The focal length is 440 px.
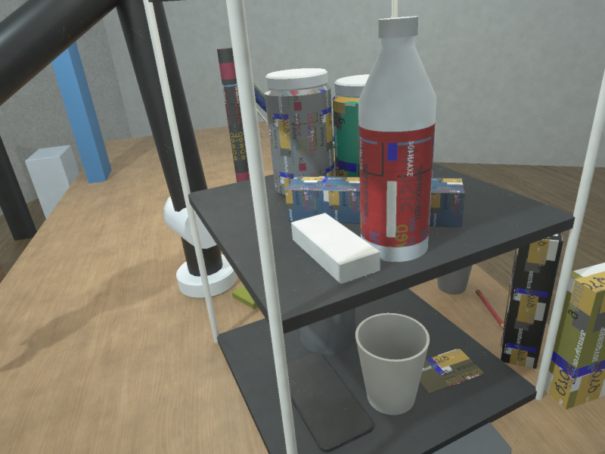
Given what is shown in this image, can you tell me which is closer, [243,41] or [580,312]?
[243,41]

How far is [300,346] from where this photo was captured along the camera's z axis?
661mm

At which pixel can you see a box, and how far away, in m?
(529, 300), 0.564 m

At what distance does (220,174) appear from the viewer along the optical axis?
4.798ft

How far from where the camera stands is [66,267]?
96.5cm

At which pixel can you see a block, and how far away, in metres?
(336, 247), 0.384 metres

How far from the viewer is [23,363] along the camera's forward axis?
2.272ft

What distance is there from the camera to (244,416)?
1.866ft

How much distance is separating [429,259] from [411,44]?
0.182m

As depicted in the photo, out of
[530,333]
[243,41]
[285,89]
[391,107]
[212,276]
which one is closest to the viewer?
[243,41]

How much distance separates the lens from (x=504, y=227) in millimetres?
439

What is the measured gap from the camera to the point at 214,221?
50.5cm

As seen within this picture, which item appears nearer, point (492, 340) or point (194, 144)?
point (492, 340)

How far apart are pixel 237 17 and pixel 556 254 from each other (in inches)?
18.48

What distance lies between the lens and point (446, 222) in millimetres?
447

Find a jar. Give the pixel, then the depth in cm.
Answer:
(299, 125), 49.9 cm

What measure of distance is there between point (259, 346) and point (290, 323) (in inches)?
13.96

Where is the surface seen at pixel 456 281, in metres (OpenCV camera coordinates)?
(0.265, 0.094, 0.754)

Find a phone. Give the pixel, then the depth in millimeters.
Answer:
(326, 403), 552 millimeters

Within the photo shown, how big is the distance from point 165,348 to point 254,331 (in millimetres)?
145

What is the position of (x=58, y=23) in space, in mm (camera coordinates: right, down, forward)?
(-309, -258, 556)
